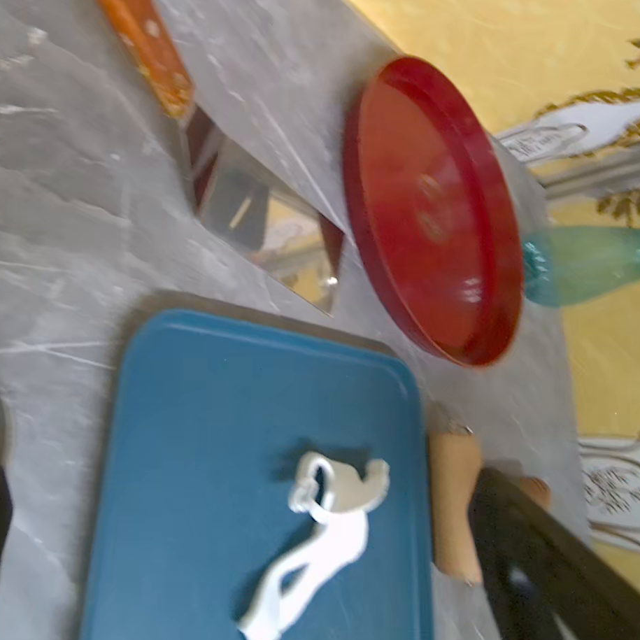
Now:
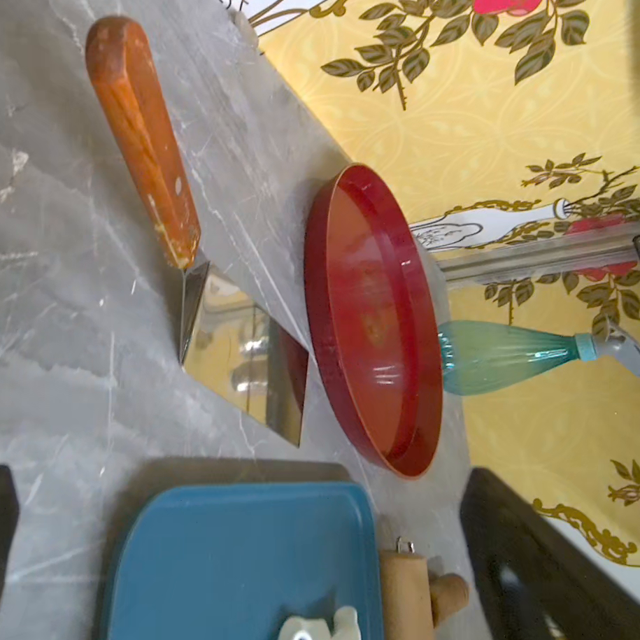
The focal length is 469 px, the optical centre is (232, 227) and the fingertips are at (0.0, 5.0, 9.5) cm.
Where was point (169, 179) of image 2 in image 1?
[139, 19]
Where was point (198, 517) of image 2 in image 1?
[211, 345]
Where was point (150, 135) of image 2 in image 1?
out of view
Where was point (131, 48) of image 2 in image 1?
out of view
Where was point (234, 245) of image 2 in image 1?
[256, 125]
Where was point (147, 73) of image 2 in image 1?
out of view
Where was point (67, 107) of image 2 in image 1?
out of view
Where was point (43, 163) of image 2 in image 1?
[58, 39]
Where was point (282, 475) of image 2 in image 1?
[305, 331]
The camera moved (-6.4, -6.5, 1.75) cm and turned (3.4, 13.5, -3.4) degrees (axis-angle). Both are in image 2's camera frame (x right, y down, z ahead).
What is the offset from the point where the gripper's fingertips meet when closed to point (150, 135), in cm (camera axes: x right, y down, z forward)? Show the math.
In image 1: out of view, so can't triangulate
Depth by eye ≈ 17.0 cm
Right of the camera ≈ -3.0 cm
Down from the camera ≈ -3.1 cm
From the fingertips = (right, down, depth) - fingertips = (-3.0, -3.1, 17.0) - (0.0, 5.0, 9.5) = (-3.0, -8.1, 7.5) cm
Would the fingertips close on that exact spot? no
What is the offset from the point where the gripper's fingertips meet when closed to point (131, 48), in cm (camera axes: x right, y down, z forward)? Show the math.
In image 1: out of view, so can't triangulate
Depth by eye ≈ 15.1 cm
Right of the camera ≈ -3.2 cm
Down from the camera ≈ -5.4 cm
From the fingertips = (right, down, depth) - fingertips = (-3.2, -5.4, 15.1) - (0.0, 5.0, 9.5) = (-3.2, -10.4, 5.6) cm
Would the fingertips close on that exact spot? no
